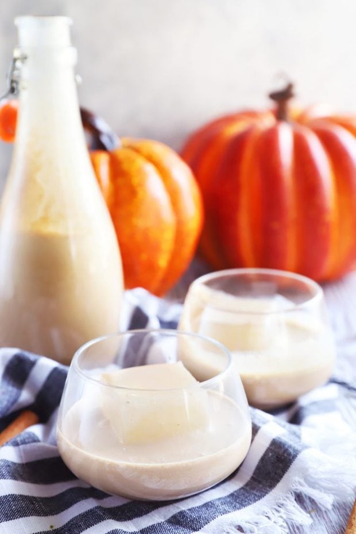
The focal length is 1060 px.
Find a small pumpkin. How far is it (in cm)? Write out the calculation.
Location: (146, 205)
Edges: (86, 110), (175, 281)
Apparent span = √((175 - 86)² + (281 - 110)²) = 193 px
Physical span ≈ 13.1 cm
Distance from the camera = focal length · physical span / apparent span = 1060 · 13.1 / 193 = 71.9 cm
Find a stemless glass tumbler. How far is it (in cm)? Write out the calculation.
Location: (152, 416)
Edges: (61, 407), (250, 424)
Apparent span = √((250 - 61)² + (424 - 407)²) = 190 px
Physical span ≈ 8.6 cm
Distance from the camera = focal length · physical span / apparent span = 1060 · 8.6 / 190 = 48.0 cm
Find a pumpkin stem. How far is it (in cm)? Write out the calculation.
Location: (99, 132)
Edges: (80, 108), (112, 149)
Apparent span = √((112 - 80)² + (149 - 108)²) = 52 px
Physical span ≈ 3.6 cm
Distance from the camera = focal length · physical span / apparent span = 1060 · 3.6 / 52 = 73.4 cm
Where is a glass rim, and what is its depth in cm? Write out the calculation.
Location: (147, 332)
Edges: (72, 359), (231, 358)
Apparent span = √((231 - 72)² + (359 - 358)²) = 159 px
Physical span ≈ 7.8 cm
Distance from the camera = focal length · physical span / apparent span = 1060 · 7.8 / 159 = 52.0 cm
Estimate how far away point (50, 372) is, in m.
0.56
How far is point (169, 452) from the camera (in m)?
0.47
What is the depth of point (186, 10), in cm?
81.4
